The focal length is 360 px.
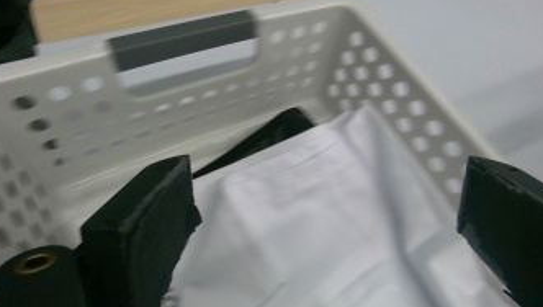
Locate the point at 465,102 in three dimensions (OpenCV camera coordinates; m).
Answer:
(0.176, -0.047, 0.309)

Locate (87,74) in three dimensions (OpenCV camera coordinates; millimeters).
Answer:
(-86, -37, 172)

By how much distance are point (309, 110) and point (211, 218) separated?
11.6 centimetres

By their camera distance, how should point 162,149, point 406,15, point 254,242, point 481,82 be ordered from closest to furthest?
1. point 254,242
2. point 162,149
3. point 481,82
4. point 406,15

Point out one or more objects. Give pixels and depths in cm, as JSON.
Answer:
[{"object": "white bag", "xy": [334, 227], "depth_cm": 21.2}]

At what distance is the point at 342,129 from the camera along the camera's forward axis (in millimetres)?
228

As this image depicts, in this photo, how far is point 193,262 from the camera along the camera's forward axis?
0.192 metres

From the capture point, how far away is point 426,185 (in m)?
0.207

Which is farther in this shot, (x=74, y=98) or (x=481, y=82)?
(x=481, y=82)

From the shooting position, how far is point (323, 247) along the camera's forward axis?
8.16 inches

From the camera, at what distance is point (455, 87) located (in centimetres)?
31.8

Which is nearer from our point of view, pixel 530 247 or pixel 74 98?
pixel 530 247

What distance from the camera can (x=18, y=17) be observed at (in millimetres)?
1100

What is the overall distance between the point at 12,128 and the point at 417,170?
215 millimetres

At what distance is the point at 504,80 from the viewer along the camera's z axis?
0.330 m

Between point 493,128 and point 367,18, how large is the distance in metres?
0.173

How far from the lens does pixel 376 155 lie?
0.223m

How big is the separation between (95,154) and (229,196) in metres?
0.084
